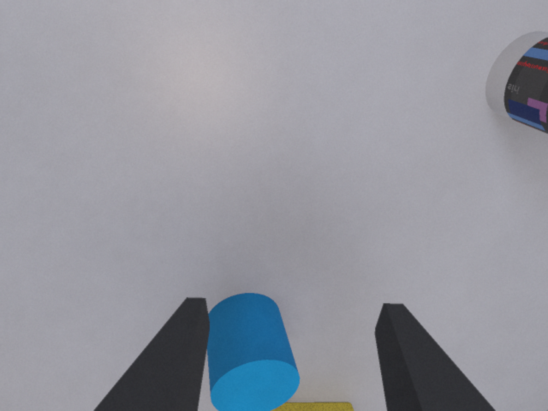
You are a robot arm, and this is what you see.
**Question:** which of point <276, 410> and the cylinder at <249, 355> does the camera see from farther away
**Answer:** point <276, 410>

**Question:** Is point <145, 213> in excess of 47 centimeters from the lens?
**Answer:** No.

**Question:** please estimate depth for point <320, 145>
Use cm. A rough figure will do. Digits only.
**Answer:** 21

**Question:** Which object, point <124, 370> or point <527, 360>, has more distance to the camera?
**Answer:** point <527, 360>

**Question:** the depth at point <461, 8>, in cm? A rough figure will do. Digits only.
**Answer:** 19

**Question:** dist the cylinder at <249, 355> to point <327, 85>, in cm? A rough figure will do. Digits only.
**Answer:** 16

